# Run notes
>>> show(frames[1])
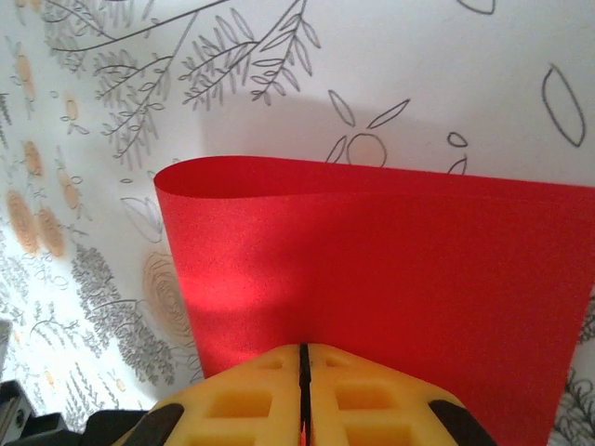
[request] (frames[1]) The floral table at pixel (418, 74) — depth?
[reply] I'd estimate 6.8 centimeters.
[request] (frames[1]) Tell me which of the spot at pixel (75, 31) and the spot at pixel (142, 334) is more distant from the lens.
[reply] I think the spot at pixel (142, 334).
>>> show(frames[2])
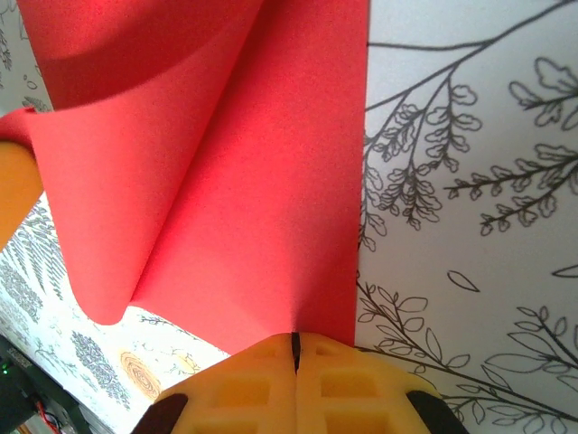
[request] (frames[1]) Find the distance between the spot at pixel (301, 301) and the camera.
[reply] Close to 8.8 centimeters.
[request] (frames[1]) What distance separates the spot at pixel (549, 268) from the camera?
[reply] Roughly 6.3 centimeters from the viewpoint.
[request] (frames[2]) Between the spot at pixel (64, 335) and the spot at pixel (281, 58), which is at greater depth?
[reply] That's the spot at pixel (64, 335).
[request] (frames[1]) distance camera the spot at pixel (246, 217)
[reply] The depth is 8.7 centimeters.
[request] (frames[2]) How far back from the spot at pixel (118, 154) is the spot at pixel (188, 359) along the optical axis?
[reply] The spot at pixel (188, 359) sits 6.2 centimeters further back.
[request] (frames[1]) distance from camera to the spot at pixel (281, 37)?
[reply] It's 8.3 centimeters away.
